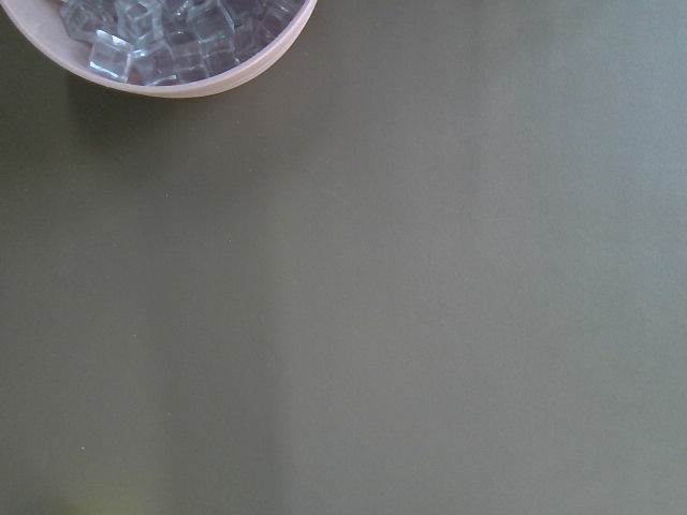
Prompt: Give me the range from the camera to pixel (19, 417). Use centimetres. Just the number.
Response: 37.9

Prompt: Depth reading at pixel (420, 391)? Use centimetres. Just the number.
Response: 37.7

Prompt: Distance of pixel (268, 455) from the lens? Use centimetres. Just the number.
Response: 37.9

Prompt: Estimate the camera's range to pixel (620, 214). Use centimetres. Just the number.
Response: 37.2

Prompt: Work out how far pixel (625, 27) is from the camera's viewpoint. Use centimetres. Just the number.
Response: 36.7

